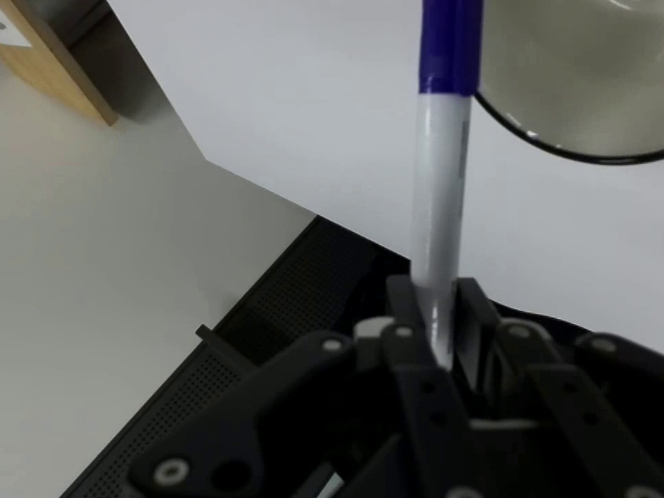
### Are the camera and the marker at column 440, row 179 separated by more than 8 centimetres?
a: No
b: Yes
b

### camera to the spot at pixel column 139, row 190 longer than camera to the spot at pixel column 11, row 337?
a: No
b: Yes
b

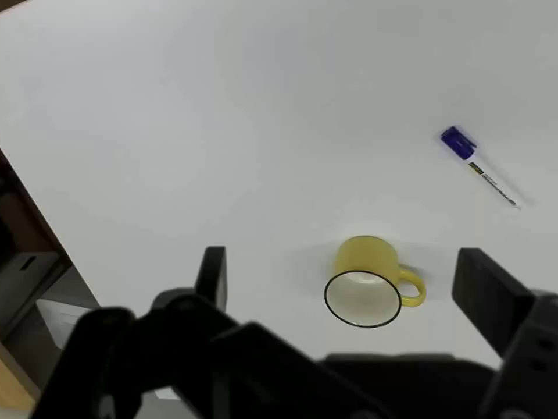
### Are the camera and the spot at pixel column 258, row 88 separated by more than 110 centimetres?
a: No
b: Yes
a

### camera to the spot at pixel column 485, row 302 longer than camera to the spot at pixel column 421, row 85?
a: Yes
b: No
b

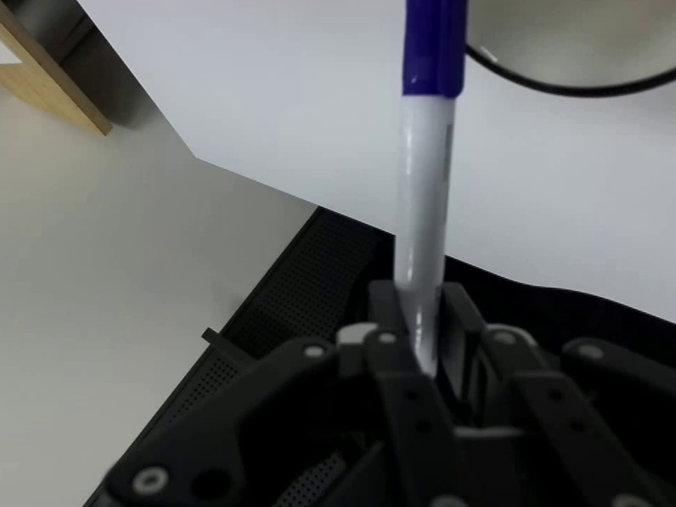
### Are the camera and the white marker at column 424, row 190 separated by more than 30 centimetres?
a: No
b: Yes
a

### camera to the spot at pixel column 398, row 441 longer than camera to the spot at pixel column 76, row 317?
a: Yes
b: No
b

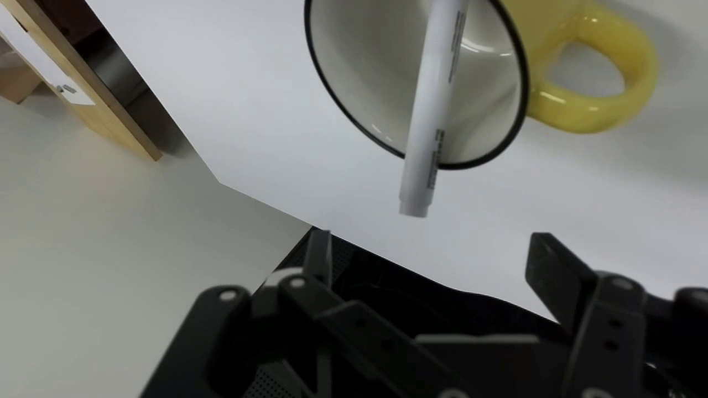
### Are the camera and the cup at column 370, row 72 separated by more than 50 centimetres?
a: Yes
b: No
b

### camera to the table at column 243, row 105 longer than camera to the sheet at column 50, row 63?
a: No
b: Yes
a

